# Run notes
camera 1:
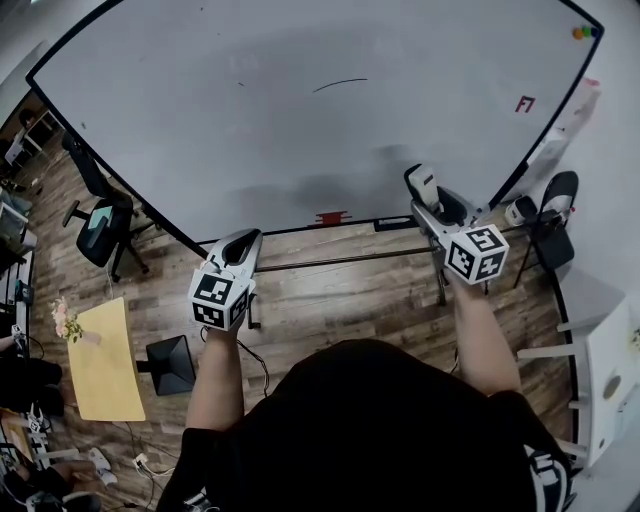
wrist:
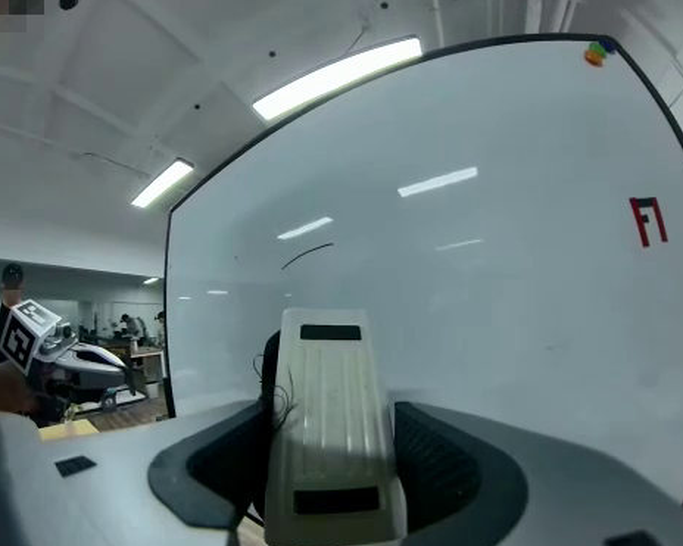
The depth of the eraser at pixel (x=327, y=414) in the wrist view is 6 cm.
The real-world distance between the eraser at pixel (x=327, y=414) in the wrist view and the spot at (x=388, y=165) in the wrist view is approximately 31 cm.
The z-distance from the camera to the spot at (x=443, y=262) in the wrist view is 25 cm.
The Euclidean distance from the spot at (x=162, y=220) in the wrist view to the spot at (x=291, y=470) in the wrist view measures 543 cm.
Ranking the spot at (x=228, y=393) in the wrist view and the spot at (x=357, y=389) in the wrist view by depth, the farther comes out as the spot at (x=228, y=393) in the wrist view.
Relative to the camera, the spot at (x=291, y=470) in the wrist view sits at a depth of 5 cm.
